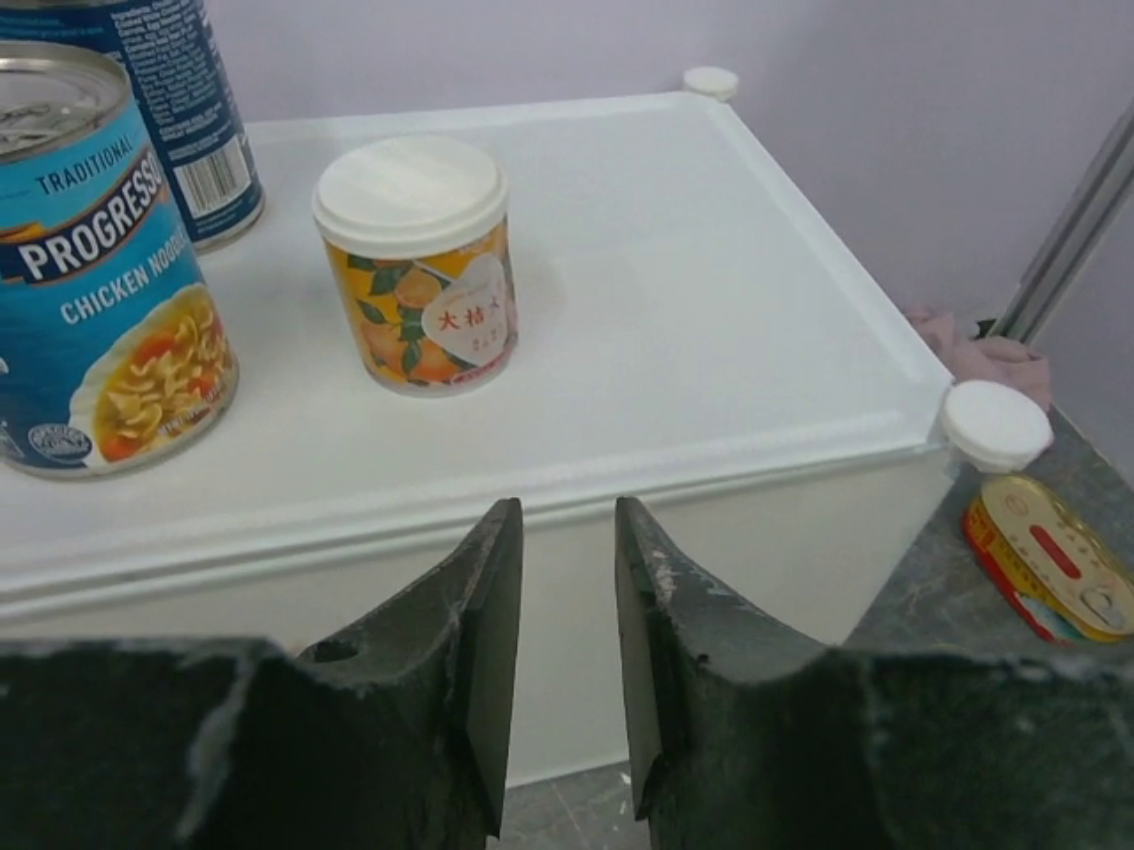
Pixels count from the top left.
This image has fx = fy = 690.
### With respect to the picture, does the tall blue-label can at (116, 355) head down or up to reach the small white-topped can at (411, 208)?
Up.

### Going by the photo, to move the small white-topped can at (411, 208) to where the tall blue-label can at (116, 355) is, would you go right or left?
Left.

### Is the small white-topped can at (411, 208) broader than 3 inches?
No.

